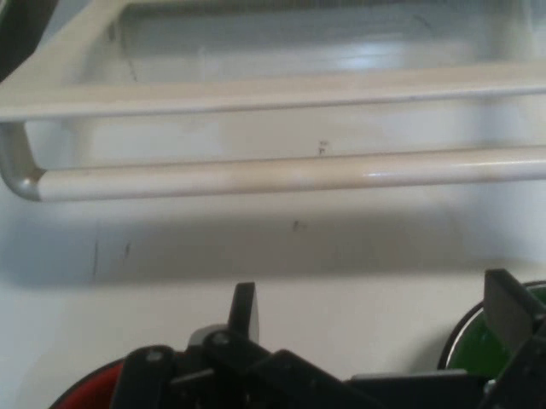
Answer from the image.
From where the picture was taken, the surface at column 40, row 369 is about 35.5 cm away.
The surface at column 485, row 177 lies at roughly 25.4 cm from the camera.
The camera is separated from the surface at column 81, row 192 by 26.7 cm.
